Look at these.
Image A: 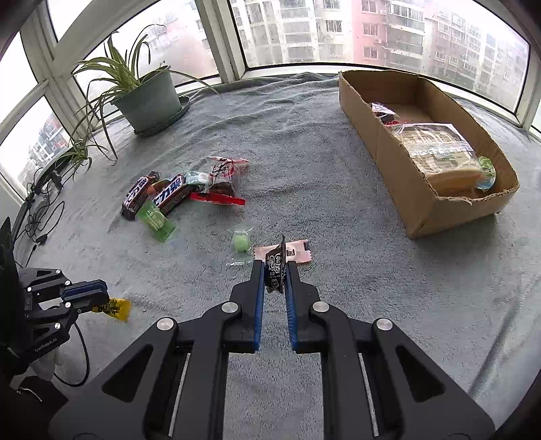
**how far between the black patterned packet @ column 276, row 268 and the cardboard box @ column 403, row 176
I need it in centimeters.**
13.6 cm.

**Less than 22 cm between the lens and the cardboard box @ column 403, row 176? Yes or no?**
Yes.

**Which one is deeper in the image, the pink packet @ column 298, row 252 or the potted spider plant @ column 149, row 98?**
The potted spider plant.

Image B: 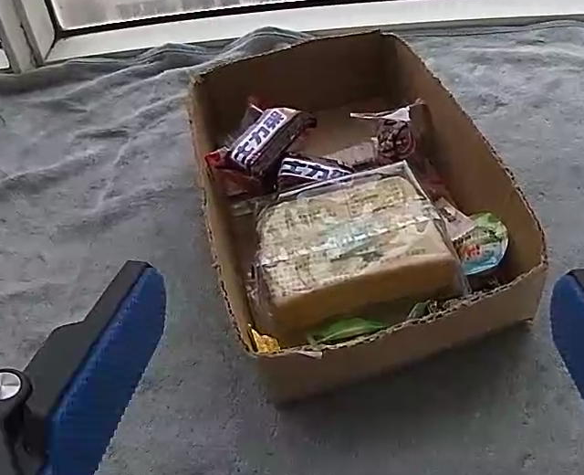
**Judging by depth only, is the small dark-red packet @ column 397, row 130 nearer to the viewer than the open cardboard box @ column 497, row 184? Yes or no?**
No.

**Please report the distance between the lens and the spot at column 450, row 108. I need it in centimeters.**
36.6 cm.

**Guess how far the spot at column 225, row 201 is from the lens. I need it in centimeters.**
38.5 cm.

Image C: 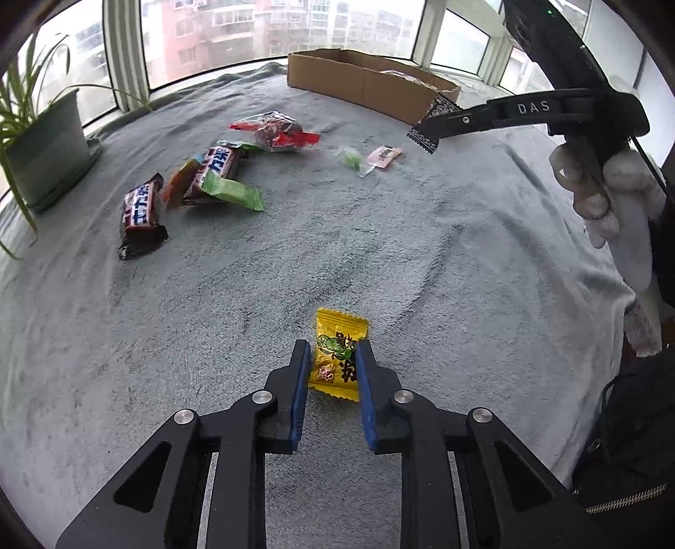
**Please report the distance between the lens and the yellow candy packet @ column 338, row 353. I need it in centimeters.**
11.9 cm.

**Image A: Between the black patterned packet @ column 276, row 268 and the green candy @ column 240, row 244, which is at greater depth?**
The green candy.

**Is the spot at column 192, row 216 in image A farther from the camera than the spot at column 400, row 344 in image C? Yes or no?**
Yes.

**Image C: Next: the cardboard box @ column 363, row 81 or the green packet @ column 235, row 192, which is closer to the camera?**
The green packet.

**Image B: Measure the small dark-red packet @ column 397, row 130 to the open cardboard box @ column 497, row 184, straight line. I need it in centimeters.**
8.7 cm.

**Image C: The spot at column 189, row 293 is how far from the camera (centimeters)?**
13.6 cm.

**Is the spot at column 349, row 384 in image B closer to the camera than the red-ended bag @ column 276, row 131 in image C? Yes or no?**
No.

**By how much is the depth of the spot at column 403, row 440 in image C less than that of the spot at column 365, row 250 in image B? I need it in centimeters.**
25.8 cm.

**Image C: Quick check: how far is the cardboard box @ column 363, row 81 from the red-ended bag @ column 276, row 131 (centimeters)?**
18.6 cm.

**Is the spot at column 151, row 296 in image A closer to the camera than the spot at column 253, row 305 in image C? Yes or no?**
No.

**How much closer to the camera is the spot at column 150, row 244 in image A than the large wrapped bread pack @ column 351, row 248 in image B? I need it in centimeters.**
10.9 cm.

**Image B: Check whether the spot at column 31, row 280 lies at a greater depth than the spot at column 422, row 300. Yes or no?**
Yes.

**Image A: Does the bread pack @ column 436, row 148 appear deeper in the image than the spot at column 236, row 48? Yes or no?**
No.

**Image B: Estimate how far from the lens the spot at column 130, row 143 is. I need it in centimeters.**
47.5 cm.

